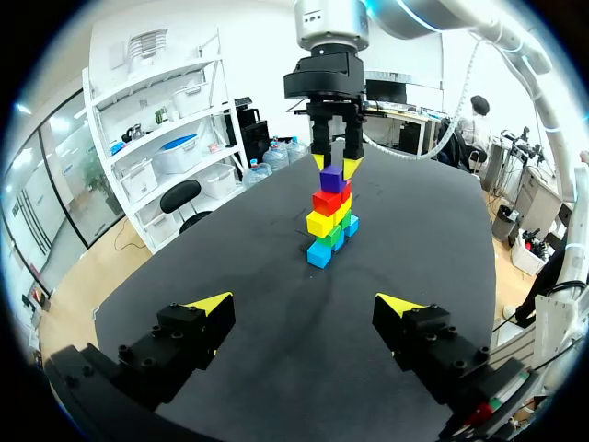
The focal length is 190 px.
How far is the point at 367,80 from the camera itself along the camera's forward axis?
221.0 cm

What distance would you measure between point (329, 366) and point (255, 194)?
46.0 cm

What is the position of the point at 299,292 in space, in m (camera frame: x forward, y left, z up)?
(0.293, 0.006, -0.106)

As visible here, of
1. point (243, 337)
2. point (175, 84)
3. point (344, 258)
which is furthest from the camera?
point (175, 84)

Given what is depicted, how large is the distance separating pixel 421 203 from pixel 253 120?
1950 mm

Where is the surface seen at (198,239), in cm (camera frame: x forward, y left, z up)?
(40.7, 24.7, -3.4)

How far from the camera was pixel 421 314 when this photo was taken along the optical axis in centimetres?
6.5

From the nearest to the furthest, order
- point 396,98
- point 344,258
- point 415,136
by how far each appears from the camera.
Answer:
1. point 344,258
2. point 415,136
3. point 396,98

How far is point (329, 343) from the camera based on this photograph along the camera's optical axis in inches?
8.79

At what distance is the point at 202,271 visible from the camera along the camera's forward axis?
33.5cm

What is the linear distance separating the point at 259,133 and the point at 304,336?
196.5cm

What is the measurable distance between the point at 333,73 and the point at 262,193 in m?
0.41

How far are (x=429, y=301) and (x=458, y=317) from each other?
65 mm

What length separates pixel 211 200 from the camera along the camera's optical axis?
1692mm

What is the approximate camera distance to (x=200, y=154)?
133.9 centimetres

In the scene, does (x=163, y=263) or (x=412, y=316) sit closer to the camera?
(x=412, y=316)

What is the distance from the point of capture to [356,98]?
0.650ft

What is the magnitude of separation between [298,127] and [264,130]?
1.03 metres

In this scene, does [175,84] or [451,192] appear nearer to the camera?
[451,192]

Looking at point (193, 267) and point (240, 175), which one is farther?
point (240, 175)

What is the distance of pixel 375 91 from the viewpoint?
2.28 meters

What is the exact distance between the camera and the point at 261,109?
2089 millimetres

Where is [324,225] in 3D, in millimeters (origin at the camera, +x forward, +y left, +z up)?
(283, -31, 0)
